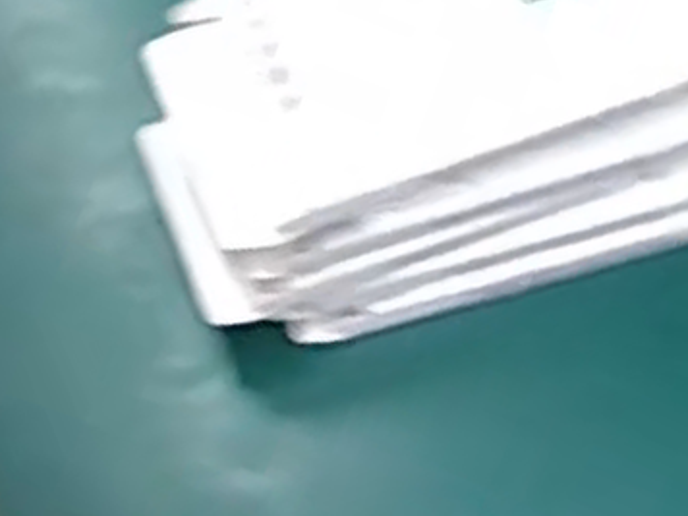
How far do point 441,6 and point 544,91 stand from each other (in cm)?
3.8

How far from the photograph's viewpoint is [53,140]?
581 millimetres

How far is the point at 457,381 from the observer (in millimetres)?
527

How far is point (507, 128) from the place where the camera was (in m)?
0.423

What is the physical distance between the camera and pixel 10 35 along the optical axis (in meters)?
0.585

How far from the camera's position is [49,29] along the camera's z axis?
592mm

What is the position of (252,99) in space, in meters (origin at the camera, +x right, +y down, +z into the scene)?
(-0.025, -0.044, 0.432)

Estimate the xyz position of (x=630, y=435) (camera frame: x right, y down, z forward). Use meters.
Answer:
(0.098, 0.061, 0.520)

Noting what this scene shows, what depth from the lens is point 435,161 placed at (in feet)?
1.385

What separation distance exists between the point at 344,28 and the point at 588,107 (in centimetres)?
7.2

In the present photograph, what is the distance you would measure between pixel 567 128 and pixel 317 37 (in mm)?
74

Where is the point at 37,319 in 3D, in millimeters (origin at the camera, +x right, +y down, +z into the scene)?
(-108, 22, 553)

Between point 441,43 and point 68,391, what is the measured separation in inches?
7.84

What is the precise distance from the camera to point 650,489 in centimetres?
51.9

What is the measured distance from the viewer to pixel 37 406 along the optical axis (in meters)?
0.540

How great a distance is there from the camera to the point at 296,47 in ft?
1.419

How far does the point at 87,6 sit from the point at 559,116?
24.3 centimetres

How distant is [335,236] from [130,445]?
142mm
